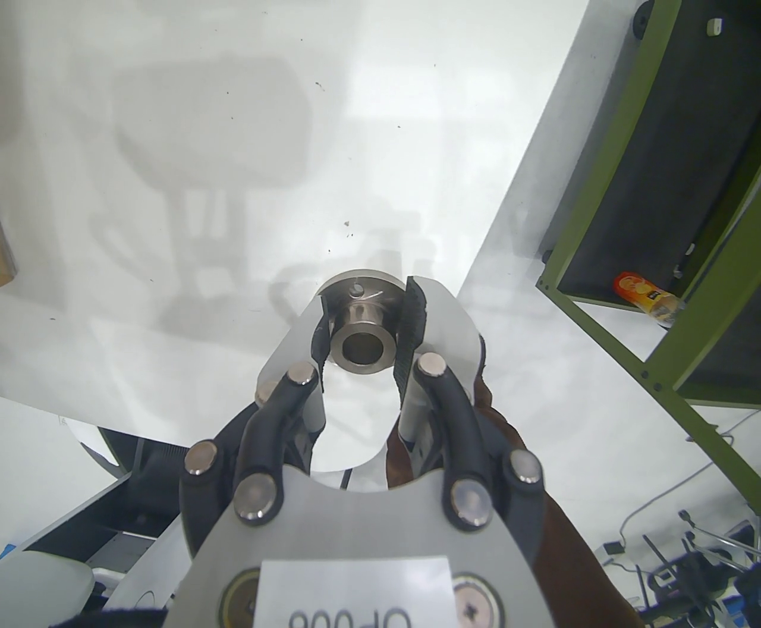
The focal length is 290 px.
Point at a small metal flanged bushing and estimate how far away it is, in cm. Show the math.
Pixel: (363, 301)
Endpoints: (349, 372), (364, 270)
Span in the image = √((364 - 349)² + (372 - 270)²) = 103 px
Real span ≈ 4.6 cm
Distance from the camera = focal length · real span / span in the image = 290 · 4.6 / 103 = 13.0 cm
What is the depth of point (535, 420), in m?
1.064
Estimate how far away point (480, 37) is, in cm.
8.6
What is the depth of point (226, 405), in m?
0.179
